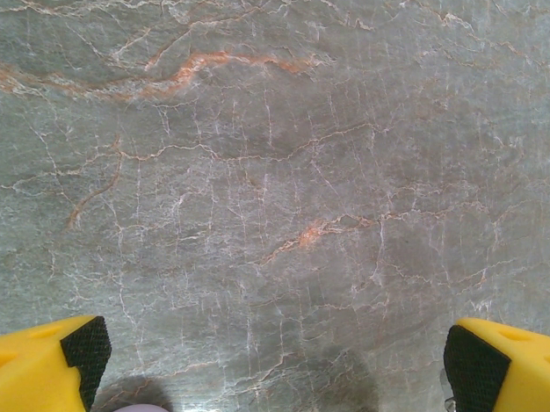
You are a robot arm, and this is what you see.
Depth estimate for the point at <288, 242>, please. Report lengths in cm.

Approx. 20.2 cm

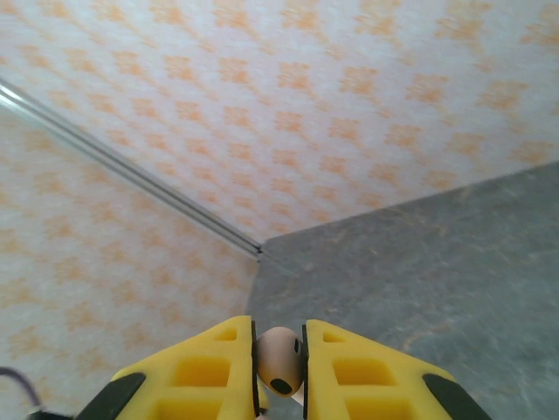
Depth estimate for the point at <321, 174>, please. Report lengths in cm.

Approx. 68.4 cm

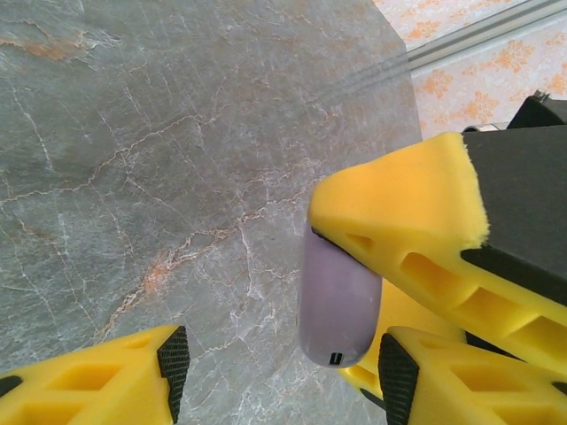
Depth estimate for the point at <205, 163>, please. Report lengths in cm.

Approx. 19.0 cm

